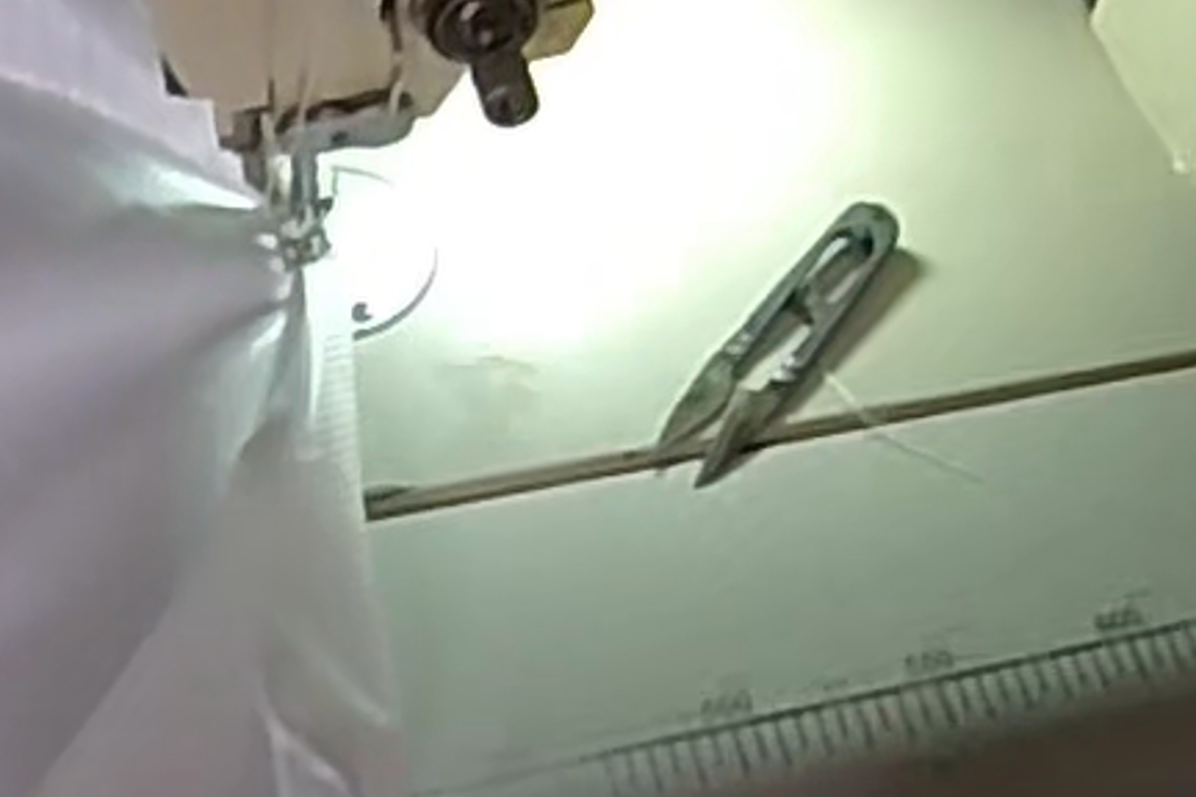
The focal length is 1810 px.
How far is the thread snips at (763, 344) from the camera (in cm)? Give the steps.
Edge pixels: (891, 209), (666, 459)
Real span ≈ 9.0 cm
Span in pixels = √((891 - 666)² + (459 - 209)²) = 336 px
Depth = focal length · real span / span in pixels = 1810 · 9.0 / 336 = 48.5 cm
